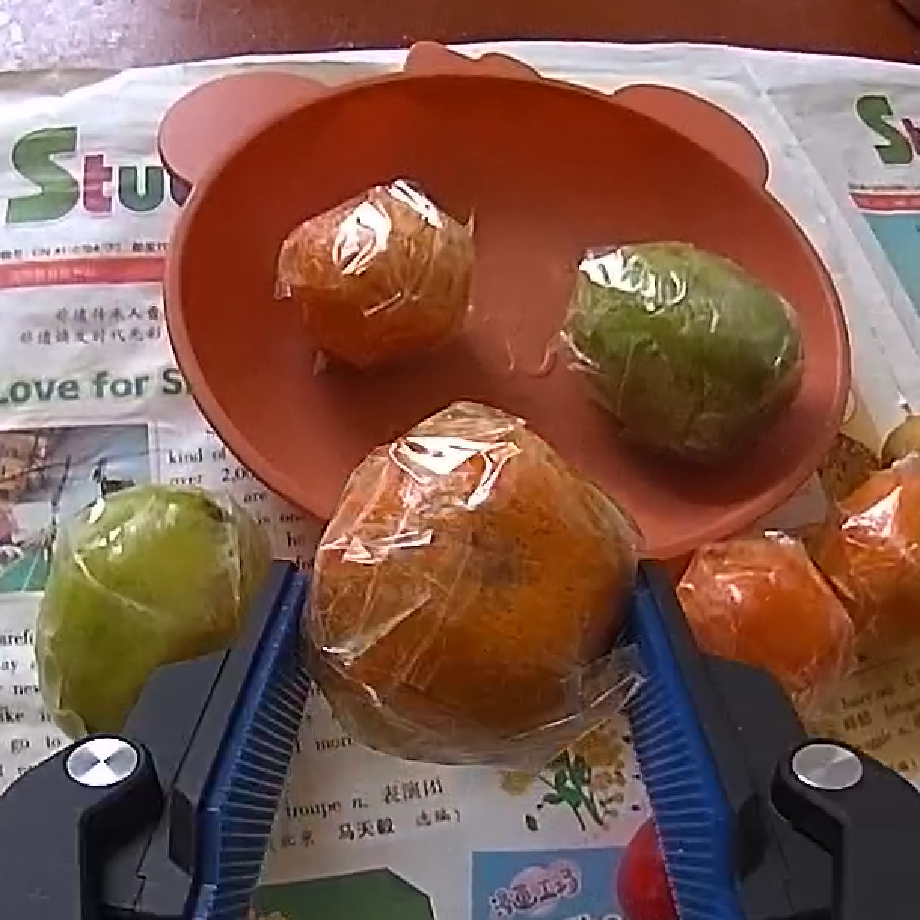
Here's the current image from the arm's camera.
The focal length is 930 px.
Input: Moving the plate at x=220, y=296 horizontally to reach the wrapped orange at x=472, y=582: right or left?
Output: right
Input: With fingers that open to 0.7 in, is the wrapped orange at x=472, y=582 narrow enough for the gripper to close around it?
Output: no
Input: Toward the wrapped orange at x=472, y=582, does the plate at x=220, y=296 need to move up or down in the image?
Output: down
Input: With the wrapped orange at x=472, y=582 as the destination, does the plate at x=220, y=296 travel closer to the camera or farther from the camera?
Output: closer
